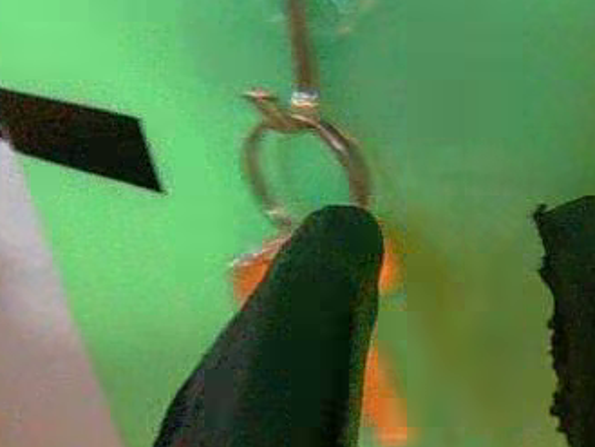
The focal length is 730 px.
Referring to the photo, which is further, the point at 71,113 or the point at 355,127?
the point at 71,113

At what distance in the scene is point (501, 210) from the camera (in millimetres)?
103

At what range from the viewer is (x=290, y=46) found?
110 millimetres

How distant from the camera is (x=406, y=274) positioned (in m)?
0.119

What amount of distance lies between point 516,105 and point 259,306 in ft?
0.141

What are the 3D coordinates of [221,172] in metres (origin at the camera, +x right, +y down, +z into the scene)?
(-0.013, -0.009, 0.137)

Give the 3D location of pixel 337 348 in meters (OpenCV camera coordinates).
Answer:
(0.004, 0.012, 0.073)

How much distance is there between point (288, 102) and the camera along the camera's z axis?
0.116m

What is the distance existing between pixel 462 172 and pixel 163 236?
80mm

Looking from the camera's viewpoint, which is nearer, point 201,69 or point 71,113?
point 201,69

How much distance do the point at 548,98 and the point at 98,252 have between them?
12.7 centimetres

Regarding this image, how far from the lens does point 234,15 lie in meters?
0.114

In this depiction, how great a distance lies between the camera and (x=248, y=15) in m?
0.112

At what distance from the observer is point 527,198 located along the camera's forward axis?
99 mm

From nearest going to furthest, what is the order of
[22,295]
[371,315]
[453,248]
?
1. [371,315]
2. [453,248]
3. [22,295]

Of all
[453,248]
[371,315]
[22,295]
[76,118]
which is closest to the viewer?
[371,315]

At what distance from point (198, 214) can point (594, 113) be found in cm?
8.5

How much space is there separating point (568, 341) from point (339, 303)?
3.6 cm

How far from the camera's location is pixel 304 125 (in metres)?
0.116

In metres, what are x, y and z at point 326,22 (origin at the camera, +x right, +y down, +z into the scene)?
(0.004, -0.029, 0.104)

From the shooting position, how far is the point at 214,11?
0.117 meters

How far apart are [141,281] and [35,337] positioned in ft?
0.258
